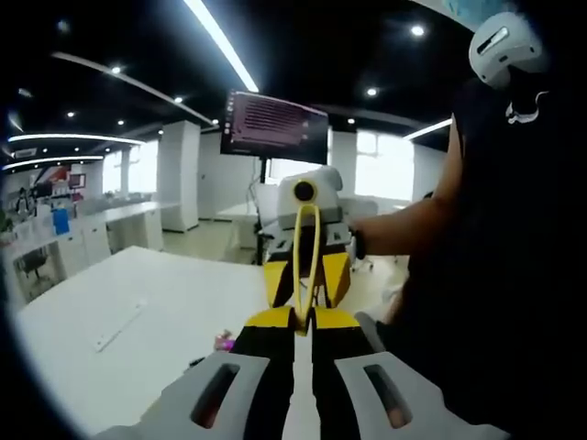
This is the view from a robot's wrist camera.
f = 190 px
Question: Measure the spot at pixel <295, 148> to the spot at pixel <222, 275>, straight line. (Unit: cm) Roughly is fine. Tell me briefly.
Answer: roughly 73 centimetres

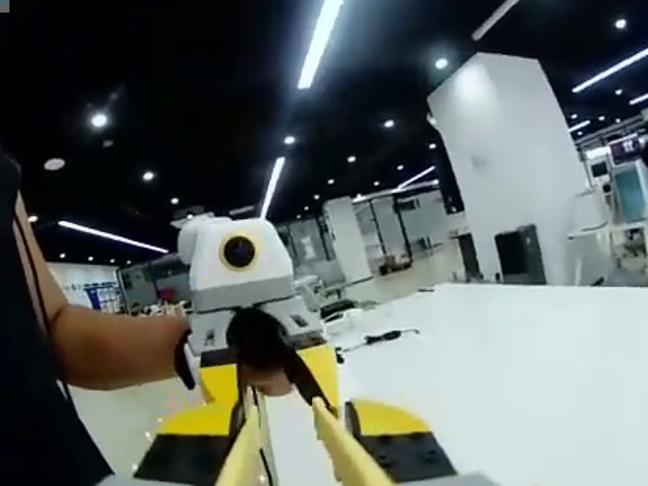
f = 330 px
Question: Measure the spot at pixel <276, 314> to the spot at pixel <361, 204>, straight line. (Unit: cm) Roughly is fine. Tell me briefly.
Answer: roughly 585 centimetres

